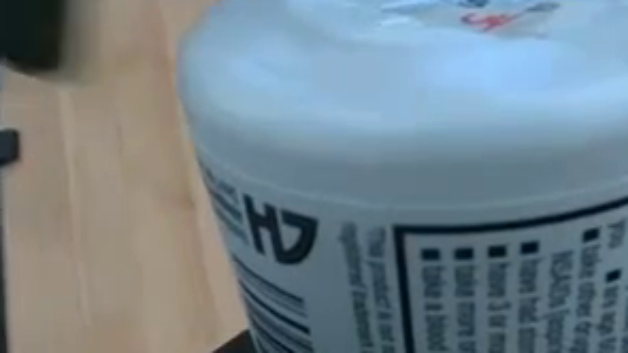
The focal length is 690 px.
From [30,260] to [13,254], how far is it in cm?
1.8

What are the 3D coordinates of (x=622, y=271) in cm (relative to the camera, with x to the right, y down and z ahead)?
(2.3, 0.7, 4.8)

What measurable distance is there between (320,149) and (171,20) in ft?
1.68

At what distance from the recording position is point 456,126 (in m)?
0.04

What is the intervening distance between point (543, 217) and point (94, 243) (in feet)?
1.53

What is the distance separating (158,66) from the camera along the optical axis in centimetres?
52.1

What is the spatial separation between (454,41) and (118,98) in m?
0.50

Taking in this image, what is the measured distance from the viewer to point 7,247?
0.51 metres

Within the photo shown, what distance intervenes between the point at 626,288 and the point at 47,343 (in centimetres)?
46.8

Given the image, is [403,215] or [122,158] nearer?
[403,215]

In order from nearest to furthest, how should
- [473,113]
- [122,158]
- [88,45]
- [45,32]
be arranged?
[473,113] → [45,32] → [122,158] → [88,45]

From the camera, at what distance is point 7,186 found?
0.54m

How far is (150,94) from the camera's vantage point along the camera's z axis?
0.51 m

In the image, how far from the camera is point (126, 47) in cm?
54.3

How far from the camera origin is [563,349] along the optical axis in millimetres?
51

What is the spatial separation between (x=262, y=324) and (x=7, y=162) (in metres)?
0.53

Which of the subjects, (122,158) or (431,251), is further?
(122,158)

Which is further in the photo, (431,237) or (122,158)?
(122,158)

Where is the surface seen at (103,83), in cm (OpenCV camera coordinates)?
(-15.2, -6.7, 53.7)

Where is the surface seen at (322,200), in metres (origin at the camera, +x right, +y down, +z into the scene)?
(0.001, 0.002, 0.048)

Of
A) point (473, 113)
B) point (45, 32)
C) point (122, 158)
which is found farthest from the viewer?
point (122, 158)

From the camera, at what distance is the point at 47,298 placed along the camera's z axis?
47.9cm

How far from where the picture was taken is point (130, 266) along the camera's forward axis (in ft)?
1.51
